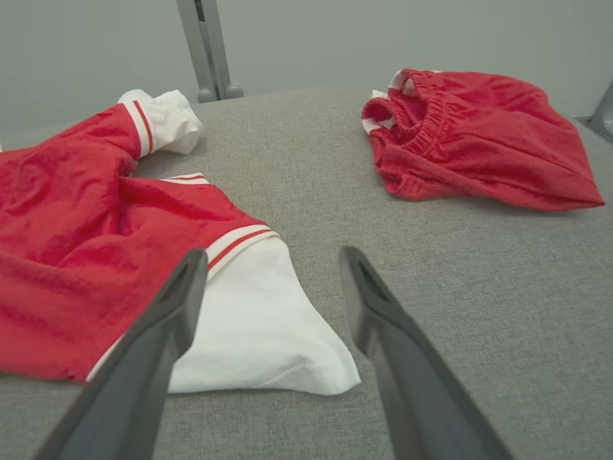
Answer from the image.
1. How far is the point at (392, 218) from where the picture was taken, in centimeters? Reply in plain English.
From where the picture was taken, the point at (392, 218) is about 26.7 centimeters away.
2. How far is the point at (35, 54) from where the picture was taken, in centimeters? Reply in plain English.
From where the picture was taken, the point at (35, 54) is about 63.0 centimeters away.
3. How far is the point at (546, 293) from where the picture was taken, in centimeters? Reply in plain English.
From where the picture was taken, the point at (546, 293) is about 23.1 centimeters away.
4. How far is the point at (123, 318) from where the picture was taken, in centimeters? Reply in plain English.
From where the picture was taken, the point at (123, 318) is about 19.0 centimeters away.
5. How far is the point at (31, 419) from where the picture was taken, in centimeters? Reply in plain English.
From where the picture was taken, the point at (31, 419) is about 17.2 centimeters away.
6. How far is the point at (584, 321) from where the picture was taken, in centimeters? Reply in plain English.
From where the picture was taken, the point at (584, 321) is about 22.0 centimeters away.
